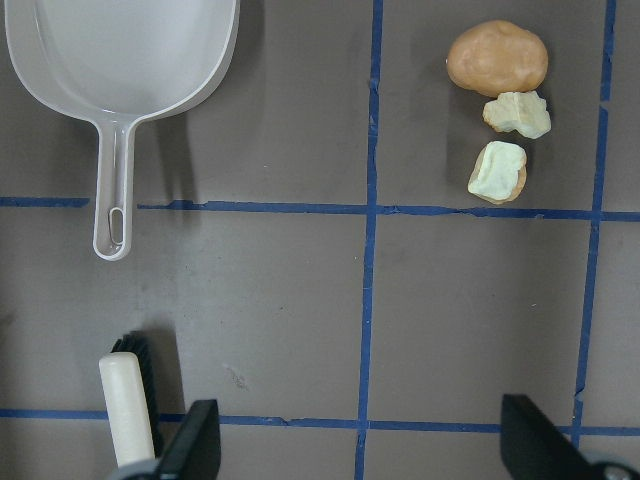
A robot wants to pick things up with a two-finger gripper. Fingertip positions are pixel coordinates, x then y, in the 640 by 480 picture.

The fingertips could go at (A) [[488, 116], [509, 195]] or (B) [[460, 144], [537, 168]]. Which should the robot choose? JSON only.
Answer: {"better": "B", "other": "blocked"}

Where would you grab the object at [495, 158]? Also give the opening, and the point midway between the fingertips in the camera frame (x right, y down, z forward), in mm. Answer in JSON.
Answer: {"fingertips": [[457, 163], [529, 189]], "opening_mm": 79, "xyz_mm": [176, -65, 477]}

